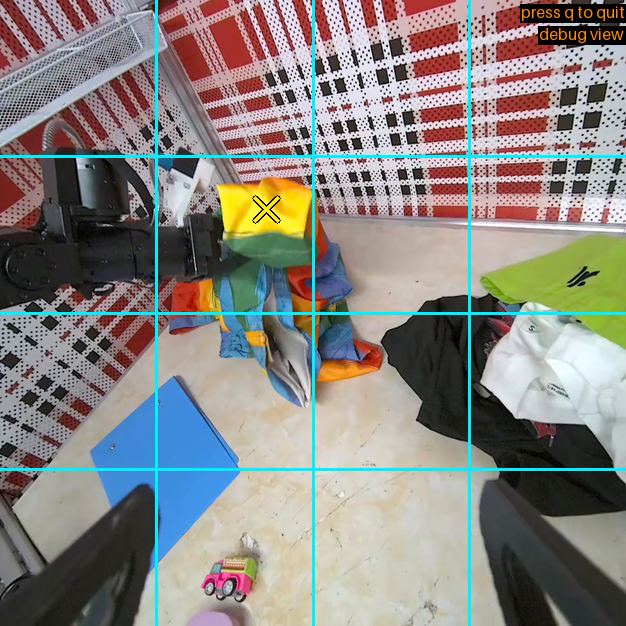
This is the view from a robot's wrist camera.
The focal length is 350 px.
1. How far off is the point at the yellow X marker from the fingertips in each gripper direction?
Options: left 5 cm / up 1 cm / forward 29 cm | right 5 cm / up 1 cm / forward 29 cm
left 5 cm / up 1 cm / forward 29 cm
